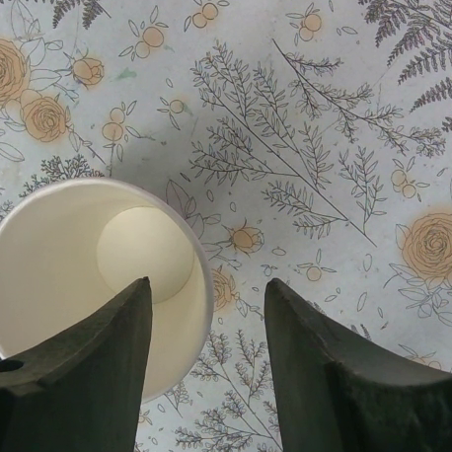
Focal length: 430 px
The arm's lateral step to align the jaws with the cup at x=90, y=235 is 0.064 m left.
